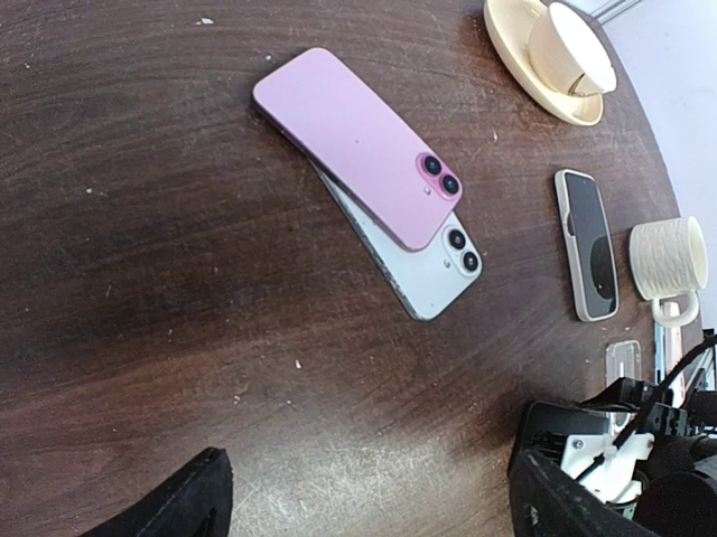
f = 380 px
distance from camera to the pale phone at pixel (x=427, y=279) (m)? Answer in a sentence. From the lens, the pale phone at pixel (x=427, y=279) is about 0.238 m away.
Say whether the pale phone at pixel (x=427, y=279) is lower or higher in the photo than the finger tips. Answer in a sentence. The pale phone at pixel (x=427, y=279) is higher in the photo.
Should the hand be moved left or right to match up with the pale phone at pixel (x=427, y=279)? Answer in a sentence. In this image, the pale phone at pixel (x=427, y=279) sits on the gripper's right.
